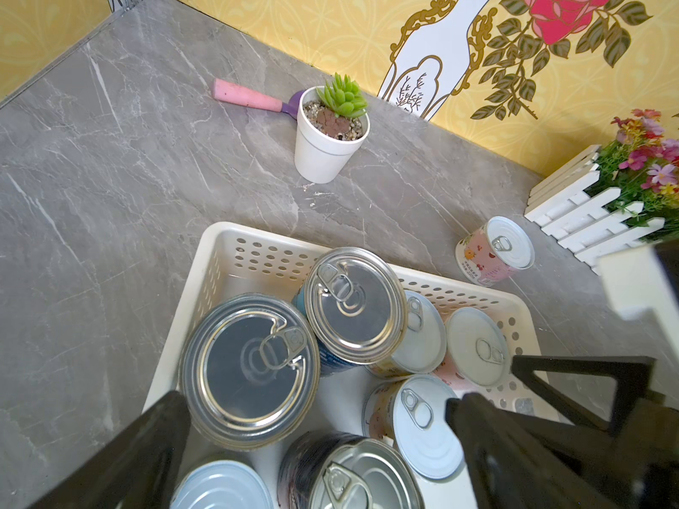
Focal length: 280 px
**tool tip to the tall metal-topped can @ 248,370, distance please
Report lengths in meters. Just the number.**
0.097

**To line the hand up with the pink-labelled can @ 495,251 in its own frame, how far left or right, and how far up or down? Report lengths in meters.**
right 0.229, then down 0.083

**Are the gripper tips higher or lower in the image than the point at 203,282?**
lower

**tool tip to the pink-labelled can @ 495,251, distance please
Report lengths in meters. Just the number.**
0.358

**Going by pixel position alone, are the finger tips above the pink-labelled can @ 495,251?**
no

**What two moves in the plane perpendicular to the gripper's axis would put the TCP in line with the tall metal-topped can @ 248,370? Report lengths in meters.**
left 0.043, then down 0.058

